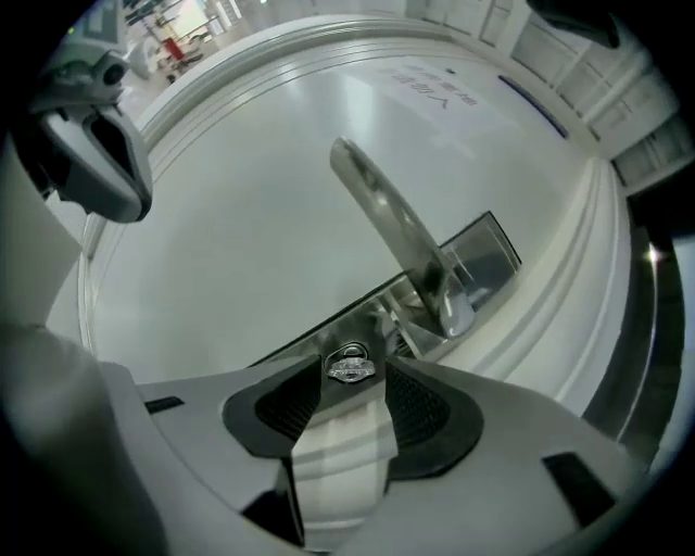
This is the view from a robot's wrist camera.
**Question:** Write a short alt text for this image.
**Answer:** Fisheye view of a robotic gripper in front of a white door with a silver handle.

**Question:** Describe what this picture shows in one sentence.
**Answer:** A grey and black gripper is close to a pale surface with a shiny metal lever handle on a metal plate, seen through a wide-angle lens.

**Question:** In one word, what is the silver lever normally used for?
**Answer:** Opening

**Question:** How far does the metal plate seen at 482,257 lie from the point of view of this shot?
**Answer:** 136 millimetres

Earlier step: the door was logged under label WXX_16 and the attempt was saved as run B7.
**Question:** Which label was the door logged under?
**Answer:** WXX_16

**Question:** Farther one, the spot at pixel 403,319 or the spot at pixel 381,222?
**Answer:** the spot at pixel 403,319

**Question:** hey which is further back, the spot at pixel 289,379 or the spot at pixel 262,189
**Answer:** the spot at pixel 262,189

